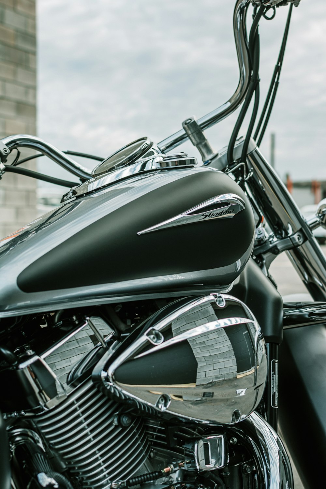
**Question:** need distance the chrome tank trim at <130, 172> to the chrome air filter cover at <191, 362>
**Answer:** ~32 cm

**Question:** dist the spot at pixel <256, 347> to the triple clamp at <281, 244>?
**Answer:** ~35 cm

**Question:** Which of the triple clamp at <281, 244> and the chrome tank trim at <130, 172> is at the greater distance from the camera?
**Answer:** the triple clamp

